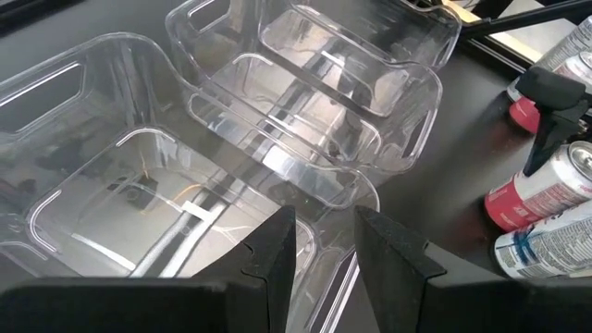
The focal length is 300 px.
Sideways adjustment for the can at (537, 195)? I need it in centimetres.
right by 25.7
Teleop check — nudging the hand 12 cm forward, would it still be short of the can at (537, 195)? (Y/N)
Y
